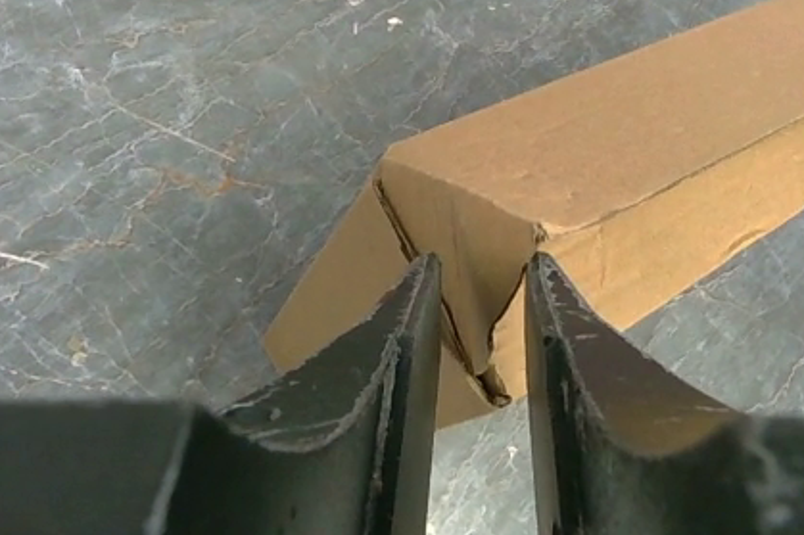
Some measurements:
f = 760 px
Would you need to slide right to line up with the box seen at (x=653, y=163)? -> yes
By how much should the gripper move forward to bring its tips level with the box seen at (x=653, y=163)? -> 3.0 cm
